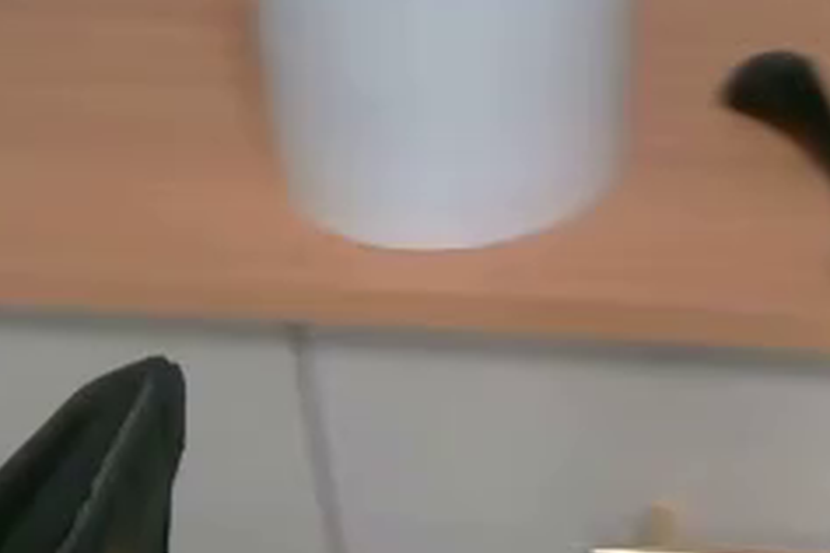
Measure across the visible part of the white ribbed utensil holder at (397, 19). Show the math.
Actual span ≈ 12.7 cm
Edge pixels: (257, 19), (628, 19)
Span in the image = 628 − 257 = 371 px
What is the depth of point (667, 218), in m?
0.426
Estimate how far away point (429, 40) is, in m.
0.356
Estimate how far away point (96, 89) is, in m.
0.506
